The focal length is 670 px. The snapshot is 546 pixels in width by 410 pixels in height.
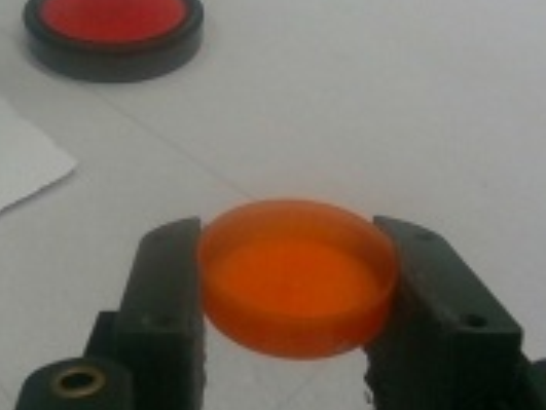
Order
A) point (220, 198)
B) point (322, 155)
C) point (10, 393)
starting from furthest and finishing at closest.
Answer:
point (322, 155) → point (220, 198) → point (10, 393)

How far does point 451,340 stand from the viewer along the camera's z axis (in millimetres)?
71

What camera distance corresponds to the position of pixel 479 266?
19.5 cm

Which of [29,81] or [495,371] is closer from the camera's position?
[495,371]

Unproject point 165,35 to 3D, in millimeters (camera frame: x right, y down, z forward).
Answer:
(-40, -62, 247)

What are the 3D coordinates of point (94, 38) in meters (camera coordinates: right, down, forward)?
(-0.065, -0.060, 0.242)

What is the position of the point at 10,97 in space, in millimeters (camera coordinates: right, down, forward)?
(-92, -38, 231)

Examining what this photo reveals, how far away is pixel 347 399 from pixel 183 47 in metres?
0.147

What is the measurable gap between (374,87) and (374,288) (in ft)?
0.615

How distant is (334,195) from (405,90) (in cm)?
6.9

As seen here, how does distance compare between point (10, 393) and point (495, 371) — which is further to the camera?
point (10, 393)

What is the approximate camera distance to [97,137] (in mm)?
220

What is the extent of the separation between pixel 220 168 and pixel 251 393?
82mm

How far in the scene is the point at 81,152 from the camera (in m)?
0.214

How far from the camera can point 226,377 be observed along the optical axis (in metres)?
0.159

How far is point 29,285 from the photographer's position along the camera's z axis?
17.3 cm

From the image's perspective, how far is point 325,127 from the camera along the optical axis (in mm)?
236

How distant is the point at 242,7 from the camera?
0.961ft

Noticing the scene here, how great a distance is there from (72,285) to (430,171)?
4.72 inches

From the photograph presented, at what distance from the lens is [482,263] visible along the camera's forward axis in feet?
0.643

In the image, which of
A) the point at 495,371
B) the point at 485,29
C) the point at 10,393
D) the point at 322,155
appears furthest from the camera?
the point at 485,29

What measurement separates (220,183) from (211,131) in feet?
0.087

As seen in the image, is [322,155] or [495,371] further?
[322,155]
